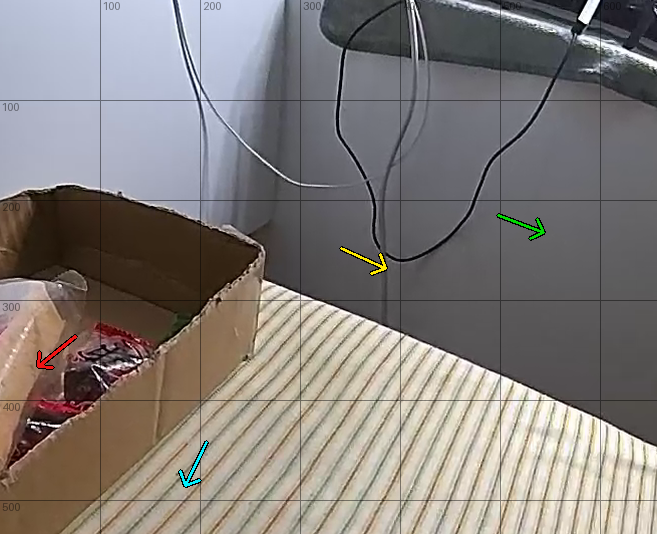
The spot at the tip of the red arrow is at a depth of 8.9 inches.
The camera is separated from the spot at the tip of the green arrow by 25.6 inches.
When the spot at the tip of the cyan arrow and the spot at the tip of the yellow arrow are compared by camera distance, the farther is the spot at the tip of the yellow arrow.
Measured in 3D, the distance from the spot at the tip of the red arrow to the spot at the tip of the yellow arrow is 22.1 inches.
